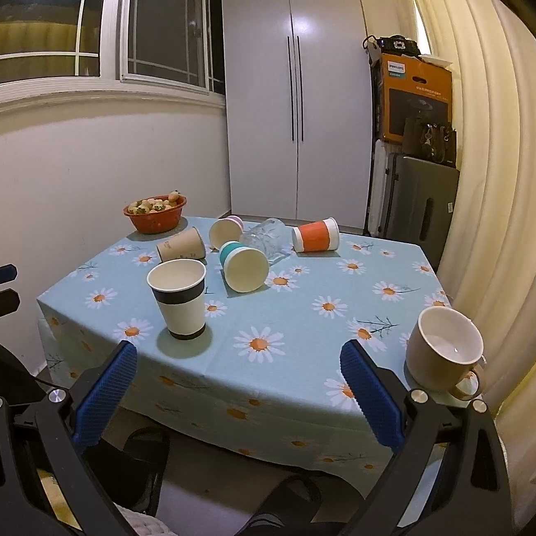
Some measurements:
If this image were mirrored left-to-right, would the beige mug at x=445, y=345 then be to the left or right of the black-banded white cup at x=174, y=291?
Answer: Left
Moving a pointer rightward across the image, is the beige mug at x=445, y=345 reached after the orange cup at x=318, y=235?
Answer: Yes
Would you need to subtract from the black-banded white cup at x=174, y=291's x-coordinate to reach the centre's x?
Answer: No
